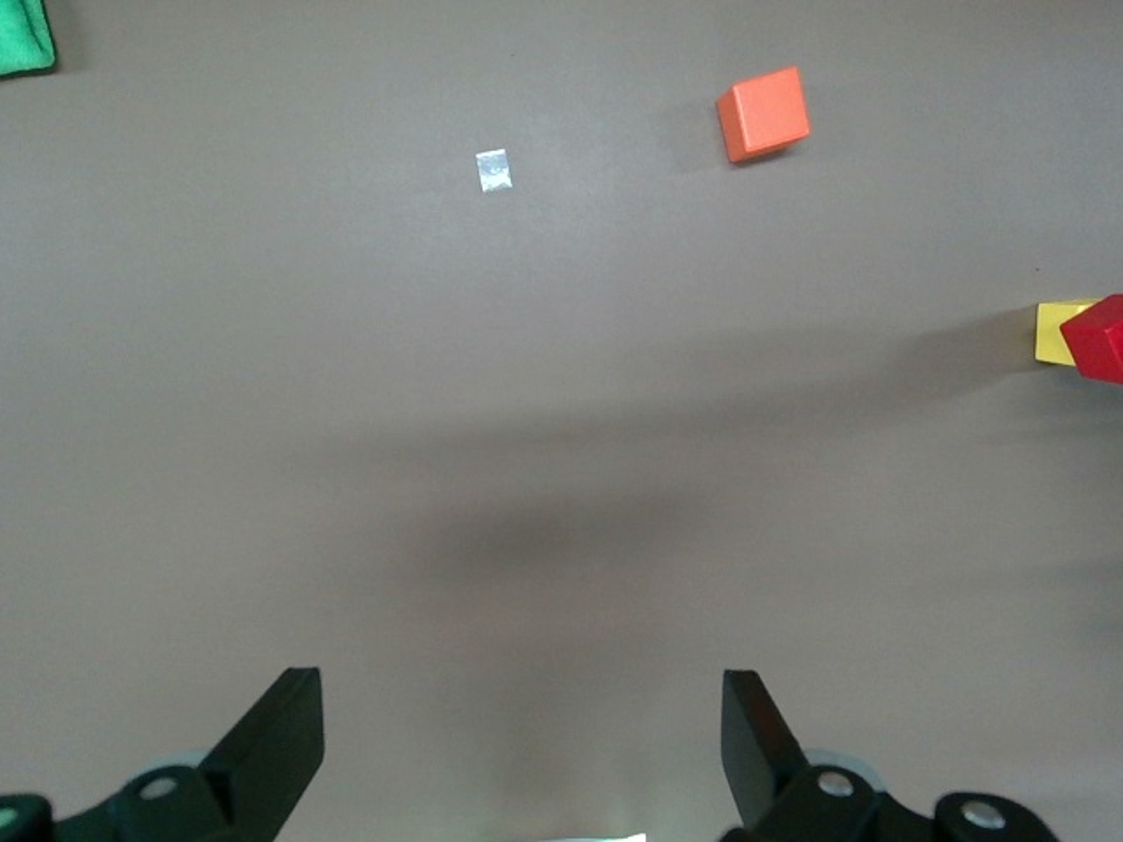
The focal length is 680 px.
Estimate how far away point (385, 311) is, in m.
0.562
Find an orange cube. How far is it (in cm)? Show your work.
Location: (764, 113)
Edge pixels: (722, 127), (805, 103)
Apparent size = √((805 − 722)² + (127 − 103)²) = 86 px
Actual size ≈ 6.2 cm
Depth = focal length × actual size ÷ apparent size = 680 × 6.2 ÷ 86 = 49.0 cm
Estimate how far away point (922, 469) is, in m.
0.606
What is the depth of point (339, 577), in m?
0.610
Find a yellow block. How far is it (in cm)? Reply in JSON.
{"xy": [1057, 332], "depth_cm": 56.4}
